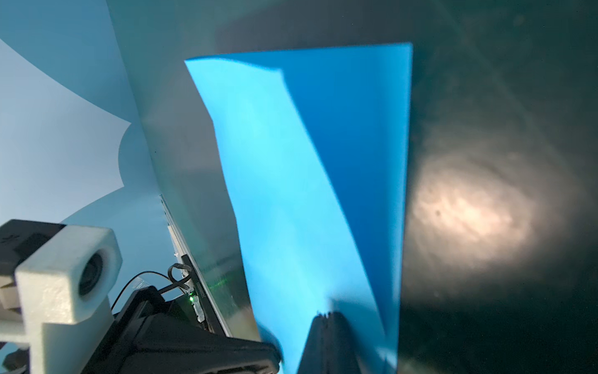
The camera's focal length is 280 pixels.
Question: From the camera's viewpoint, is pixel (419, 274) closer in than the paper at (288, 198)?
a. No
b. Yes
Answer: b

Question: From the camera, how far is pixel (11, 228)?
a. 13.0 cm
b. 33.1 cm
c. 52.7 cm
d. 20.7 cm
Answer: a

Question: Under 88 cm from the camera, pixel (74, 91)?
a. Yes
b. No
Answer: a

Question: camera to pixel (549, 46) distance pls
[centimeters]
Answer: 2.9 cm.

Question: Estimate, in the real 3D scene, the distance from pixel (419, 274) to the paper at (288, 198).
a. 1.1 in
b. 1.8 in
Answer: b

